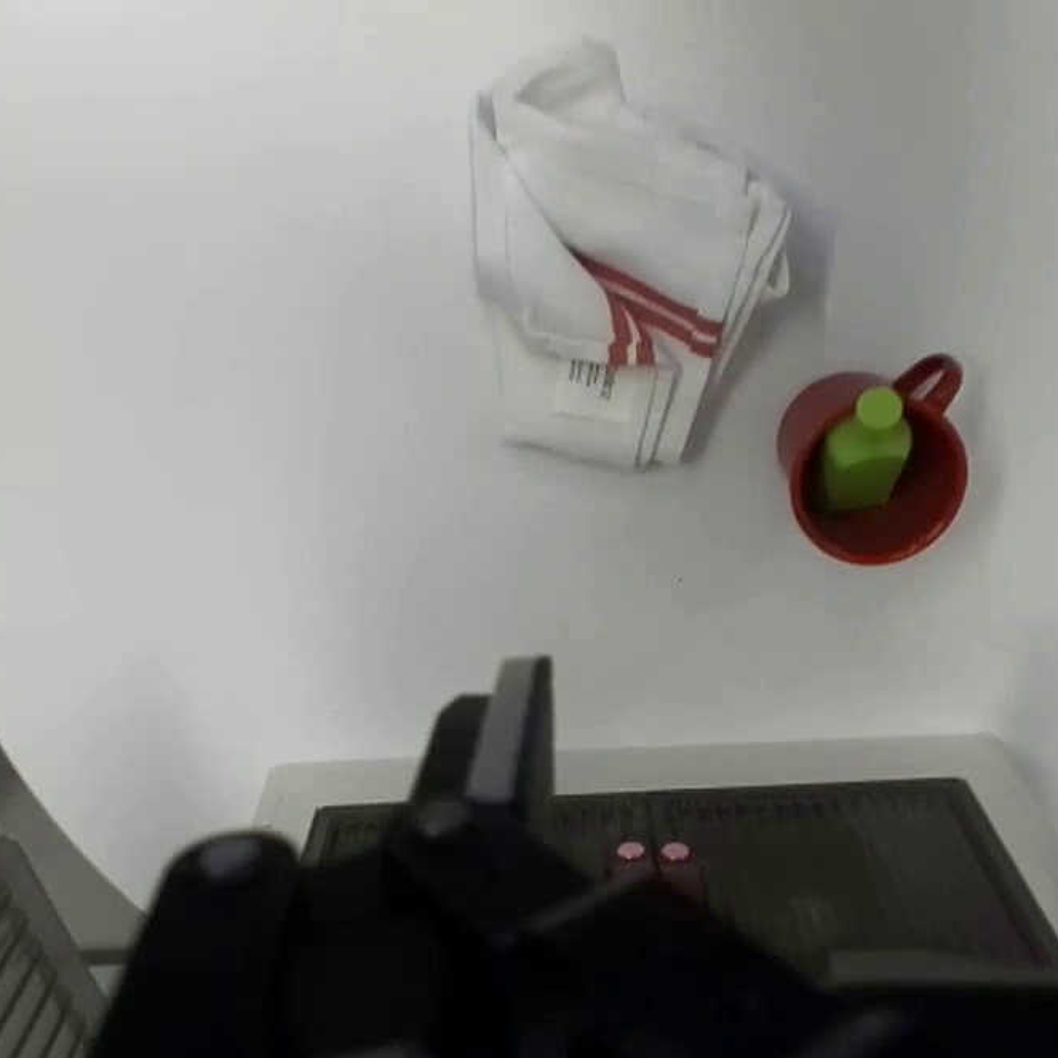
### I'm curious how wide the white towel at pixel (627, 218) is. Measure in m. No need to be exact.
0.16 m.

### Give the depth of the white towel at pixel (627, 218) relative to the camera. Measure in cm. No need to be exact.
60 cm.

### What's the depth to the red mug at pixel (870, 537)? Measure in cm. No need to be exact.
62 cm.

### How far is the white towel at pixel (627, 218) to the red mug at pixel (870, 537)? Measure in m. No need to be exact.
0.21 m.

